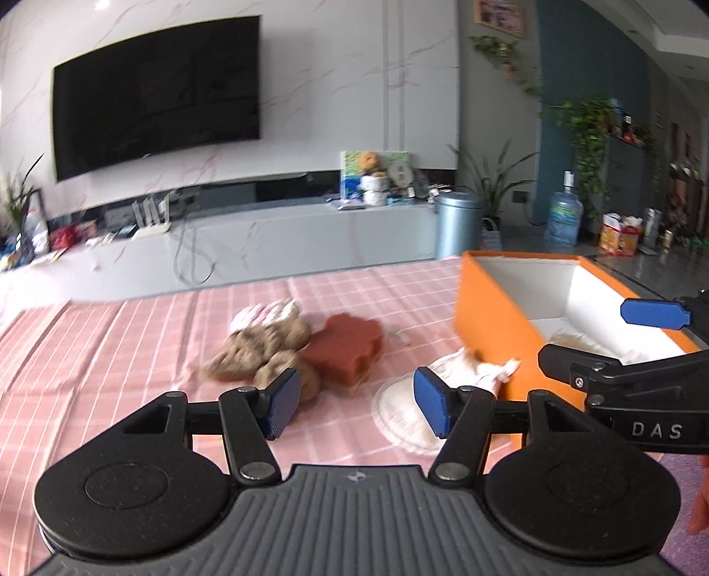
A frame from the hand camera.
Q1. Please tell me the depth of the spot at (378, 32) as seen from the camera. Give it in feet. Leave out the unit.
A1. 4.7

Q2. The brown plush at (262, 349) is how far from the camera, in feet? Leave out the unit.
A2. 1.1

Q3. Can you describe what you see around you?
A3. I see a room with a pink striped surface in front of me, holding a pile of soft-looking items and an orange box with a white inside. Behind it, a large dark TV hangs on a white marble-look wall above a long ledge. There are also some plants and a big blue water jug toward the back right.

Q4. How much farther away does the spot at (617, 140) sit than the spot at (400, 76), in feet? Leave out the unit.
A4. 0.8

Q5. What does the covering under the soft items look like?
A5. It is pink with a pattern of pale lines.

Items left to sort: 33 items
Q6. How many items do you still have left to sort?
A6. I have 33 items left to sort.

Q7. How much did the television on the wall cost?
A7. I can't tell its price from a photo.

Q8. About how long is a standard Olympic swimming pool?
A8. An Olympic swimming pool is 50 metres long.

